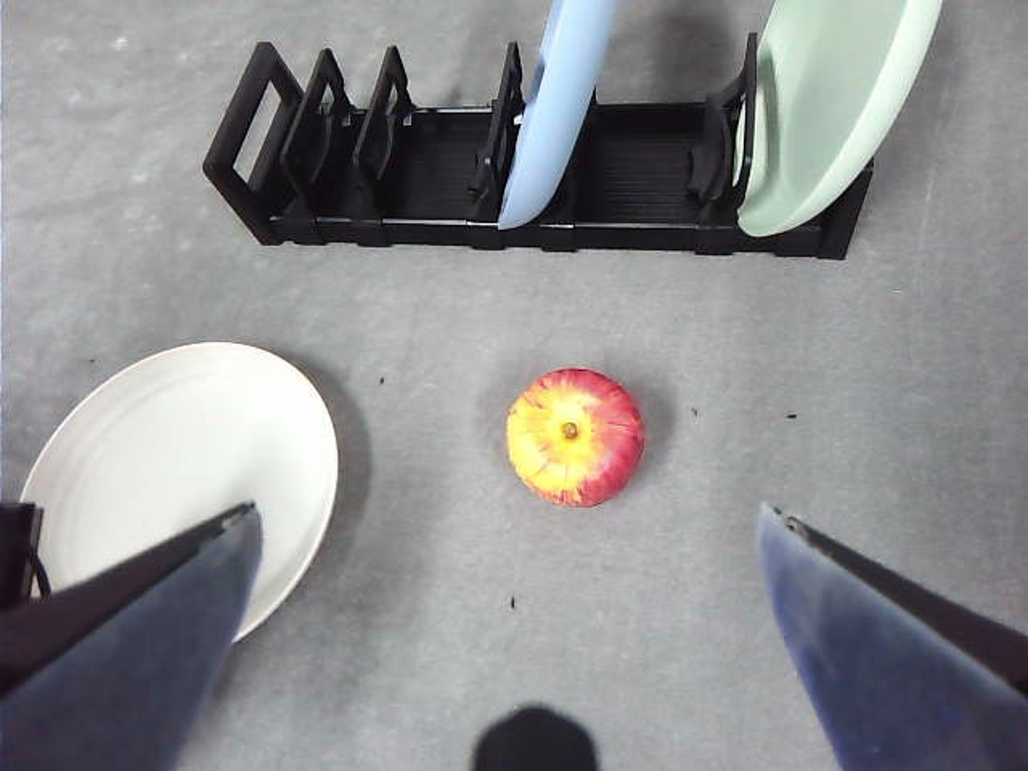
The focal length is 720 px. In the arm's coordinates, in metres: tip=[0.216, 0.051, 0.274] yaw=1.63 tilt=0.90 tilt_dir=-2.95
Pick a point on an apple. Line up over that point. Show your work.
Apple: at (577, 439)
Going straight down, the gripper lands at: (606, 696)
Gap right in the image ≈ -0.005 m
Gap up in the image ≈ 0.111 m
Image right, in the arm's axes = (cos(yaw), sin(yaw)) = (cos(1.63), sin(1.63)) = (-0.059, 0.998)
Image up, in the arm's axes = (-sin(yaw), cos(yaw)) = (-0.998, -0.059)
Move = gap right * image right + gap up * image up = -0.005 * (-0.059, 0.998) + 0.111 * (-0.998, -0.059) = (-0.110, -0.012) m
Target = tip + move = (0.216, 0.051) + (-0.110, -0.012) = (0.106, 0.039) m
Distance to move = sqrt((-0.110)^2 + (-0.012)^2) = 0.111 m
Already lined up (within 0.02 m)? 0.111 >= 0.02, so no
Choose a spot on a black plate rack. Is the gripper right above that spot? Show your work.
Black plate rack: at (420, 179)
Going straight down, the gripper lands at: (606, 696)
Gap right in the image ≈ -0.117 m
Gap up in the image ≈ 0.346 m
Image right, in the arm's axes = (cos(yaw), sin(yaw)) = (cos(1.63), sin(1.63)) = (-0.059, 0.998)
Image up, in the arm's axes = (-sin(yaw), cos(yaw)) = (-0.998, -0.059)
Move = gap right * image right + gap up * image up = -0.117 * (-0.059, 0.998) + 0.346 * (-0.998, -0.059) = (-0.338, -0.137) m
Target = tip + move = (0.216, 0.051) + (-0.338, -0.137) = (-0.122, -0.086) m
Distance to move = sqrt((-0.338)^2 + (-0.137)^2) = 0.365 m
Lined up (within 0.02 m)? 0.365 >= 0.02, so no
